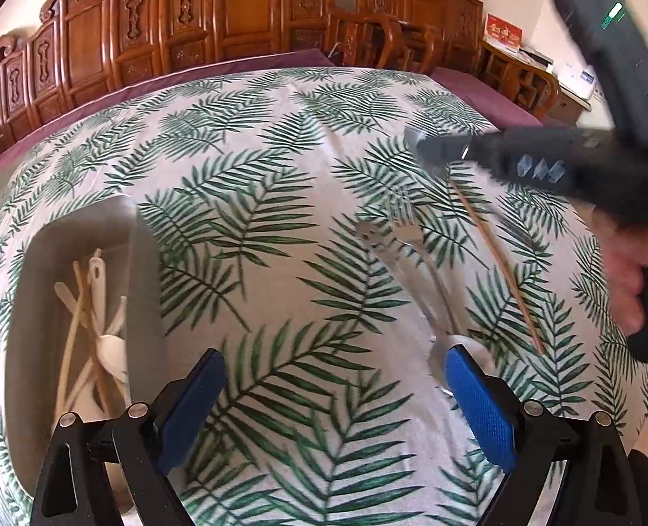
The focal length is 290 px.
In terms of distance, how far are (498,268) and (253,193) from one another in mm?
236

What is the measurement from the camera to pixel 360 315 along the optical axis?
0.193m

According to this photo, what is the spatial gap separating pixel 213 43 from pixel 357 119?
935 millimetres

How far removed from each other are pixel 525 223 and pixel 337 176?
22.4 centimetres

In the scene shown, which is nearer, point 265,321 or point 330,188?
point 265,321

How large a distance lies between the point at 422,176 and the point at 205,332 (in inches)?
10.35

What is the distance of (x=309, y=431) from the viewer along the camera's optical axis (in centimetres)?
14.6

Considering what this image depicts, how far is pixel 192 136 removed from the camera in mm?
315

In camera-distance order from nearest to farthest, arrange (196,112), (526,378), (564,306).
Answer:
(526,378) < (564,306) < (196,112)

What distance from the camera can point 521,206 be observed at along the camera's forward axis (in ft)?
0.953

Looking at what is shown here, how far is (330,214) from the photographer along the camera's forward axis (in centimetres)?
24.6

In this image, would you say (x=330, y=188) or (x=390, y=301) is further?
(x=330, y=188)

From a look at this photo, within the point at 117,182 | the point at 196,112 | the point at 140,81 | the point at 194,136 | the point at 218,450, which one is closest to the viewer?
the point at 218,450

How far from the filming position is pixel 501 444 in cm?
5.9

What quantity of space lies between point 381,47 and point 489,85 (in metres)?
0.858

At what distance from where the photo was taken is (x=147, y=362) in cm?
13.2

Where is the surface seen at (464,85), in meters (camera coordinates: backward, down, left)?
(-0.861, -0.705, -0.541)

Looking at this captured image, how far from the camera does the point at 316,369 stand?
169 millimetres

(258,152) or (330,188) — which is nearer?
(330,188)

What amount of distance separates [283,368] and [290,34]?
4.013ft

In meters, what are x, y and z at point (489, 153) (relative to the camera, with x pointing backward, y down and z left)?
(-0.094, -0.044, -0.065)

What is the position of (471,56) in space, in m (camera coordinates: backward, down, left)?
(-1.046, -1.087, -0.749)

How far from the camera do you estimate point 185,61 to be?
823mm
